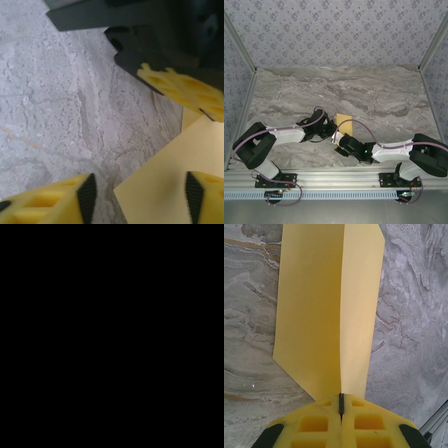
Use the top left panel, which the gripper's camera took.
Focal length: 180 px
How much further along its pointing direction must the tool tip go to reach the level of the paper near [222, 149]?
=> 1.2 inches more.
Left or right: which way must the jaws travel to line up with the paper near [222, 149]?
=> Hmm, right.
